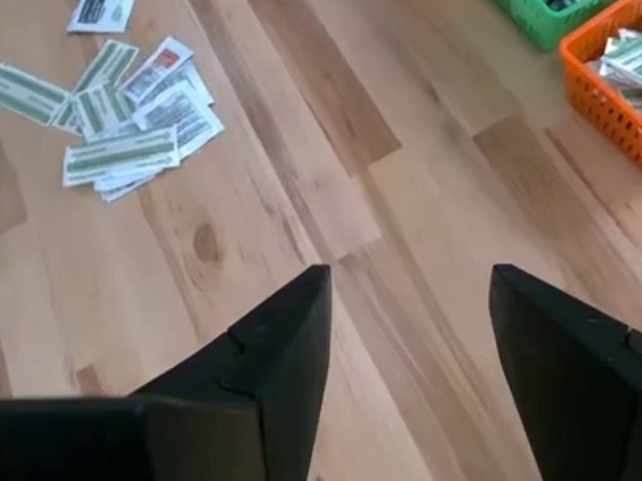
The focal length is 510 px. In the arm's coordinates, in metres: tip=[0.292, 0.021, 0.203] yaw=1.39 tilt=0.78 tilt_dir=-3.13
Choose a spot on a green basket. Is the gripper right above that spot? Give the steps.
Green basket: at (527, 7)
Spot straight below the gripper: (455, 368)
Error right in the picture ≈ 0.065 m
Error up in the picture ≈ 0.232 m
Picture right, in the arm's axes = (cos(yaw), sin(yaw)) = (cos(1.39), sin(1.39)) = (0.180, 0.984)
Picture up, in the arm's axes = (-sin(yaw), cos(yaw)) = (-0.984, 0.180)
Move = error right × picture right + error up × picture up = 0.065 × (0.180, 0.984) + 0.232 × (-0.984, 0.180) = (-0.217, 0.106) m
New position = tip + move = (0.292, 0.021) + (-0.217, 0.106) = (0.075, 0.127) m
Distance to move = √((-0.217)² + 0.106²) = 0.242 m
Lined up (within 0.02 m)? 0.242 ≥ 0.02, so no
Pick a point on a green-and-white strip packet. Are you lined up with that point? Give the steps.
Green-and-white strip packet: at (140, 153)
Spot straight below the gripper: (455, 368)
Error right in the picture ≈ -0.224 m
Error up in the picture ≈ 0.155 m
Picture right, in the arm's axes = (cos(yaw), sin(yaw)) = (cos(1.39), sin(1.39)) = (0.180, 0.984)
Picture up, in the arm's axes = (-sin(yaw), cos(yaw)) = (-0.984, 0.180)
Move = error right × picture right + error up × picture up = -0.224 × (0.180, 0.984) + 0.155 × (-0.984, 0.180) = (-0.193, -0.193) m
New position = tip + move = (0.292, 0.021) + (-0.193, -0.193) = (0.099, -0.172) m
Distance to move = √((-0.193)² + (-0.193)²) = 0.273 m
Lined up (within 0.02 m)? 0.273 ≥ 0.02, so no
